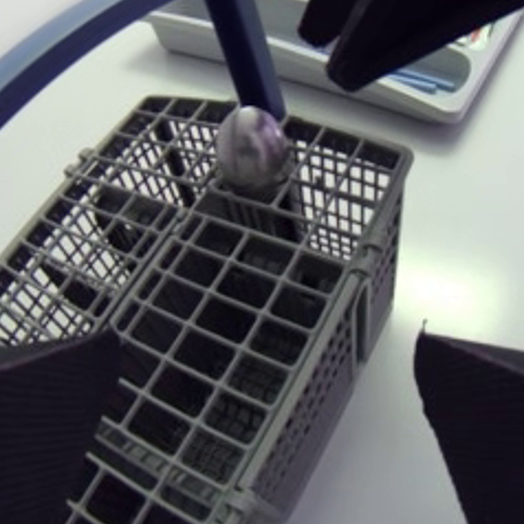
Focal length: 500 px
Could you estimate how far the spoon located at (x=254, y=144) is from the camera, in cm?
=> 19.0 cm
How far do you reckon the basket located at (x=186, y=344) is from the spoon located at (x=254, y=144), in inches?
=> 3.1 in
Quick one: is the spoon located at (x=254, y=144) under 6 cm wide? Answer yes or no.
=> yes
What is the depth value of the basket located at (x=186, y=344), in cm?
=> 17.0 cm
